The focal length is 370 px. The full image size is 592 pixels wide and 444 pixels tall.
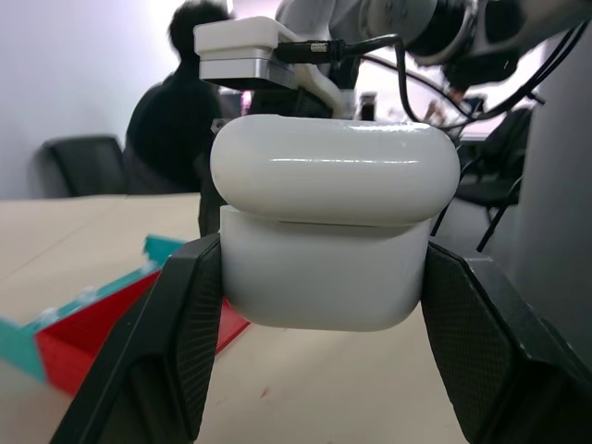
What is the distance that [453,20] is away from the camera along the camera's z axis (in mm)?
288

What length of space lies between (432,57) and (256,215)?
302 mm

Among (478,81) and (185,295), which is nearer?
(185,295)

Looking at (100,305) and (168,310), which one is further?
(100,305)

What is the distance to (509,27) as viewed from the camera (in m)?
0.28

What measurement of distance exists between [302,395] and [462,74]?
11.74 inches

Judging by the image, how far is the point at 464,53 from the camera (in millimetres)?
306

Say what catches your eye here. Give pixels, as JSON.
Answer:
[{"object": "person", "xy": [176, 103]}]

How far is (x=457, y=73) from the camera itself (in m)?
0.32

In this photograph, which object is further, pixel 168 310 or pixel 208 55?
pixel 208 55

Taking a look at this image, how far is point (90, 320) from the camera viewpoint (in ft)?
0.81

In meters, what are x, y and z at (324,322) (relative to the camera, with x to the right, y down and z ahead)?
(0.007, 0.023, 0.086)

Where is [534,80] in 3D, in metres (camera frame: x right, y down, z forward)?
(0.204, -0.122, 0.306)

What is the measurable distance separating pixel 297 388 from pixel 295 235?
19.2 cm

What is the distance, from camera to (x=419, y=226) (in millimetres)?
81

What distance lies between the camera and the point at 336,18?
0.29 metres

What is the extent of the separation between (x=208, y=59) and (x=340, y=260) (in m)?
0.13

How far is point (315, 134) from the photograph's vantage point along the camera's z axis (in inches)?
2.90
